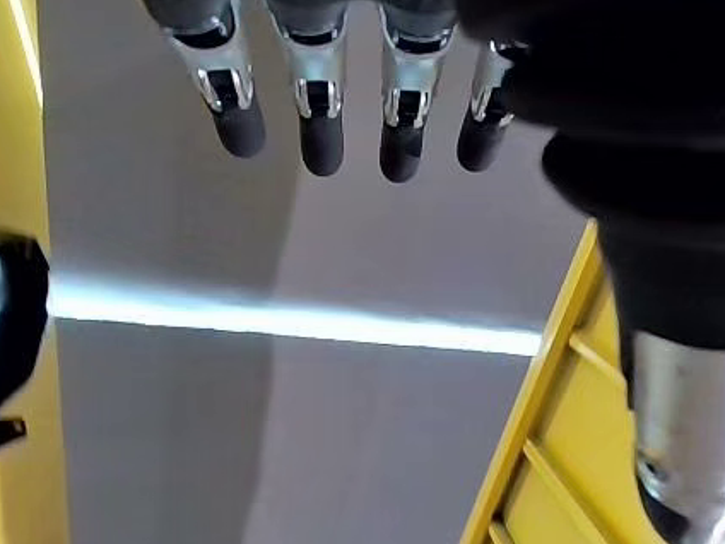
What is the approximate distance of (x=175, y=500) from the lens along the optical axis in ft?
3.286

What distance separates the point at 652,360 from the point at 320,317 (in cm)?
87.9

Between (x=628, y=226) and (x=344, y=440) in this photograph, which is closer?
(x=628, y=226)

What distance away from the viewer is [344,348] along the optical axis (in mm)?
962

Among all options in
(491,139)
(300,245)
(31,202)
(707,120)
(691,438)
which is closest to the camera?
(707,120)

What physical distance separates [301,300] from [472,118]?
742mm

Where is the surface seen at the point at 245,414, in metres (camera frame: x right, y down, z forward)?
(-0.221, 0.268, 0.968)

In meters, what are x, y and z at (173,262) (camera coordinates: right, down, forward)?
(-0.303, -0.014, 0.856)

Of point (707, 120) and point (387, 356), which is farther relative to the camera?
point (387, 356)

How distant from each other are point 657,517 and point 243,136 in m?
0.153

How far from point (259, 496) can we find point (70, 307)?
51.1cm

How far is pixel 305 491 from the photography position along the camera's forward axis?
1054 mm

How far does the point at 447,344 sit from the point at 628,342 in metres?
0.947

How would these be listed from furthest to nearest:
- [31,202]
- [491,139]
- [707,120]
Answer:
[31,202] > [491,139] > [707,120]

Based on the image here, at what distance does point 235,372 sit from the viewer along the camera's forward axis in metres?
0.936

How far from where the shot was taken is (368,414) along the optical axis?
3.341 feet

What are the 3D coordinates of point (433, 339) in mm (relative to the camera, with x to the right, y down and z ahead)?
(133, 128, 991)

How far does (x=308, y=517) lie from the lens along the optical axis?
3.539 feet

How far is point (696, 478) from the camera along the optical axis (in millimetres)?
68

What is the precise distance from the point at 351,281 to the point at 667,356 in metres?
0.863

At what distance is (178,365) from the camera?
913 millimetres

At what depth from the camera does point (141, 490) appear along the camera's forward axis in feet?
3.215

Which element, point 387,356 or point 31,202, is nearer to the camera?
point 31,202
